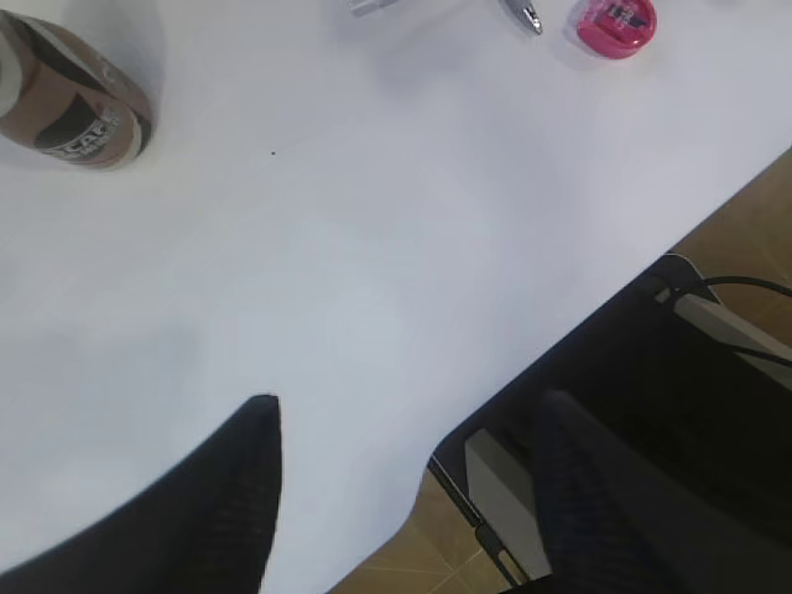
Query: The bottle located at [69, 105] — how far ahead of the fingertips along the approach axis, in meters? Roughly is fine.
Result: That'd be 0.18 meters.
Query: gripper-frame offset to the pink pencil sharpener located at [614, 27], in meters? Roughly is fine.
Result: Move 0.12 meters to the right, 0.08 meters up and 0.28 meters forward.
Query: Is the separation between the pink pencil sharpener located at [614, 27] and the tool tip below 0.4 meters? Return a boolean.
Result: true
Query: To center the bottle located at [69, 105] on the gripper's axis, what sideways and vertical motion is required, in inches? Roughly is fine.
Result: The in-plane displacement from the gripper axis to the bottle located at [69, 105] amounts to 6 inches to the left and 2 inches up.
